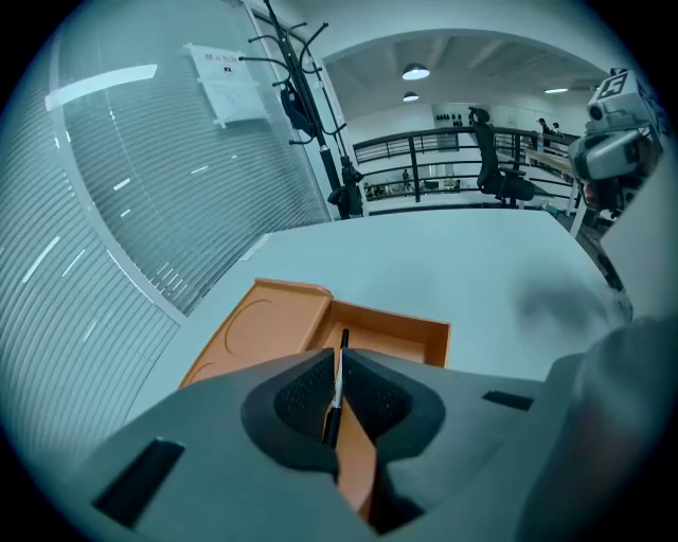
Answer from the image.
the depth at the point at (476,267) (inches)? That's 8.8 inches.
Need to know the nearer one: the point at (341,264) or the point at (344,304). I'd say the point at (344,304).
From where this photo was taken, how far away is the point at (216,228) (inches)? Maybe 19.4 inches.
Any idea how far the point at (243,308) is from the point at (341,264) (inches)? Somewhere around 8.1 inches.
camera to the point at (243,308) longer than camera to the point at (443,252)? no
